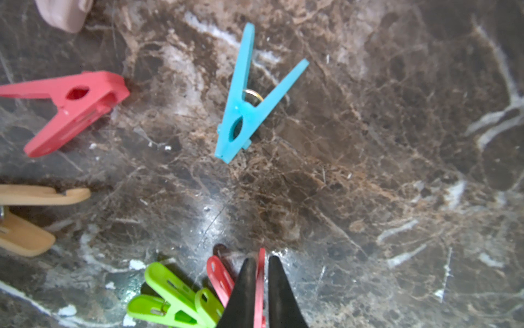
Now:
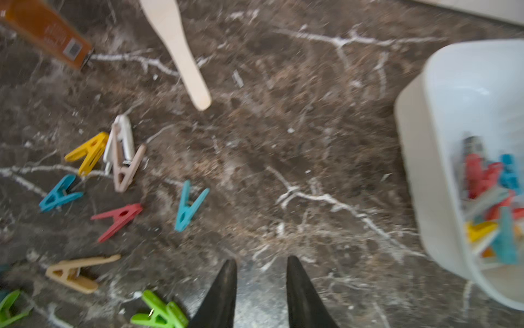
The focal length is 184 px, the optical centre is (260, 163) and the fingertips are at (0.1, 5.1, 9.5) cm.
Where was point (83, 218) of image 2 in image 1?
out of view
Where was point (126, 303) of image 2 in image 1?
[116, 274]
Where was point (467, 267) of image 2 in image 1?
out of view
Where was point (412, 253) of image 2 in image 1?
out of view
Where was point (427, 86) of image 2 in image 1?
out of view
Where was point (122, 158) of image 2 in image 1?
out of view
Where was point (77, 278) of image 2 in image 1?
[5, 223]
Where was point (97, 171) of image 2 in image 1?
out of view
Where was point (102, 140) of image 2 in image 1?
out of view
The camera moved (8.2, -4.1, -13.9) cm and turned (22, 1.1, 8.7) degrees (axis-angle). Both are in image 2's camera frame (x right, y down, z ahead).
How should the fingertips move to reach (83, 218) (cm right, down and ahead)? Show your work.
Same point in image 1: out of view, so can't triangulate
Estimated depth ≈ 23.1 cm
Right of the camera ≈ -22.4 cm
Down from the camera ≈ 6.5 cm
Offset = (right, down, depth) - fingertips = (-22.4, 6.5, 23.1) - (0.1, 5.1, 9.5) = (-22.5, 1.4, 13.6) cm
Between the fingers? no
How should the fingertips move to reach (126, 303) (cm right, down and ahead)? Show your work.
Same point in image 1: (116, 274)
Lens distortion: small
With the camera's turn undone = (116, 274) rotated by (-22, -1.1, -8.7) degrees = (74, 450)
Disparity in y = 450 - 303 = 147 px
Pixels from centre = 450 - 163 = 287 px
Depth = (focal length · move down - pixels from centre · move ahead) / disparity = (184 · (-4.1) - 287 · (-13.9)) / 147 = (-754.4 - (-3989.3)) / 147 = 3234.9 / 147 = 22.0 cm
Right of the camera ≈ -16.2 cm
Down from the camera ≈ 15.7 cm
Offset = (right, down, depth) - fingertips = (-16.2, 15.7, 22.0) - (0.1, 5.1, 9.5) = (-16.3, 10.6, 12.5) cm
Between the fingers? no
